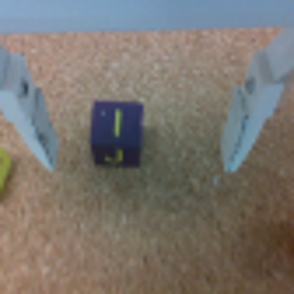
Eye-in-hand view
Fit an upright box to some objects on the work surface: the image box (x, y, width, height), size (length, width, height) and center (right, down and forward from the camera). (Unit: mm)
- purple cube: [91, 102, 53, 66]; [36, 35, 38]; [-21, -7, 266] mm

